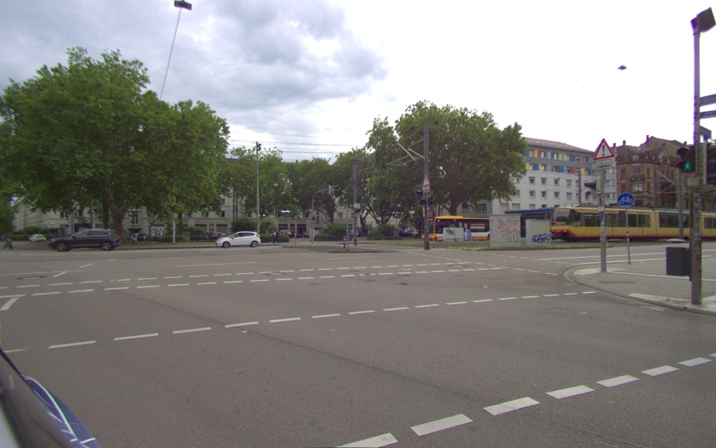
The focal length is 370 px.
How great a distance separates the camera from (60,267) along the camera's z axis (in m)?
15.5

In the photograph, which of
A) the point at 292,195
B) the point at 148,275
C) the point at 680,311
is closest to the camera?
the point at 680,311

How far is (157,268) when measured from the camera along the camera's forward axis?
1463 centimetres

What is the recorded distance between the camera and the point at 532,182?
79332mm

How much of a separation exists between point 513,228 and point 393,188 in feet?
103

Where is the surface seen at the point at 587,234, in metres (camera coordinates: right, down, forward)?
(22.74, 1.09, 35.96)

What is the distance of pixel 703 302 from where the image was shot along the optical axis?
24.6 ft

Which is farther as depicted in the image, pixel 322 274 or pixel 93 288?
pixel 322 274

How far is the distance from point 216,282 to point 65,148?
3183 cm

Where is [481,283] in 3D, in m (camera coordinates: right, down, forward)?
(3.70, 1.69, 10.68)

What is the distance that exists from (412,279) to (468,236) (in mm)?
35151

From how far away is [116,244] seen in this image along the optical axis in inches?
1152

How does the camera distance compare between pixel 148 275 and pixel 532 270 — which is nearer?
pixel 148 275

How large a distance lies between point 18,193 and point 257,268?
55.3 metres

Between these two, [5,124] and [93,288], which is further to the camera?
[5,124]

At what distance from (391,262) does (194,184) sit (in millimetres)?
35895

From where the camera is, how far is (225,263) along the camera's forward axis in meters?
16.8

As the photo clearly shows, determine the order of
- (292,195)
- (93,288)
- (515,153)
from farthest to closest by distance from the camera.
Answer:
(292,195)
(515,153)
(93,288)

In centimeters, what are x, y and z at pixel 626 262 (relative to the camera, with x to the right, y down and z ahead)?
(1280, 182, 1740)

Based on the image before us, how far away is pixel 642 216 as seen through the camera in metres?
39.7

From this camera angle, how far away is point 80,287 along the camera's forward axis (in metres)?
9.80

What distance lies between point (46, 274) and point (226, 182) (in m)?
64.6

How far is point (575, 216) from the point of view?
35760 mm
